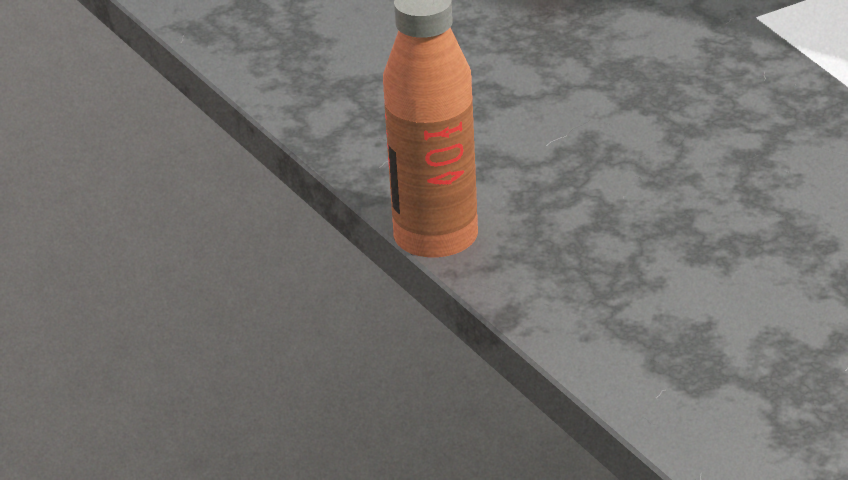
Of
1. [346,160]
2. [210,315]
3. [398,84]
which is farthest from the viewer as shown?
[210,315]

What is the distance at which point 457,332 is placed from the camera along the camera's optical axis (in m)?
1.31

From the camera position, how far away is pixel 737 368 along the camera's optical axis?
1.23 m

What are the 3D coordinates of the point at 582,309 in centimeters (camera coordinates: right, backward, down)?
(8.4, -127.8, 3.7)

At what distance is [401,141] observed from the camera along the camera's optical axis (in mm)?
1283

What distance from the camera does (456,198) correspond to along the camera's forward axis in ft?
4.27

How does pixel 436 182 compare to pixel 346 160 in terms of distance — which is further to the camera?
pixel 346 160

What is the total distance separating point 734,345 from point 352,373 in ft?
3.60

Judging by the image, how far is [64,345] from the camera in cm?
237.6

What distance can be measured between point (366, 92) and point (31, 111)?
4.362 ft

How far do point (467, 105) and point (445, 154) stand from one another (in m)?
0.03

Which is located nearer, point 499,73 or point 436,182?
point 436,182

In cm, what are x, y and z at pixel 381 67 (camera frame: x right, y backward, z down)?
(-2.6, -148.2, -10.7)

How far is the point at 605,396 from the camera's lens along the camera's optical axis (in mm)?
1219

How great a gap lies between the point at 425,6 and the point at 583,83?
23.1 centimetres

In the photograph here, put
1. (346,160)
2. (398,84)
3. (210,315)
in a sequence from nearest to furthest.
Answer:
(398,84) → (346,160) → (210,315)

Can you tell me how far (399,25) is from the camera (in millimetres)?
1252

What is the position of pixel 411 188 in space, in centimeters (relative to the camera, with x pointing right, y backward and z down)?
(-0.7, -129.7, -2.8)

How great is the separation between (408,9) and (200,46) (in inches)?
11.73

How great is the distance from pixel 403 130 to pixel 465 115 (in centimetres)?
3.4

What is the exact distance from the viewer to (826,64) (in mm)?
1459

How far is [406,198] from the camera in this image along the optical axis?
4.278 ft

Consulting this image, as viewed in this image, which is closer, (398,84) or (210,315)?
(398,84)
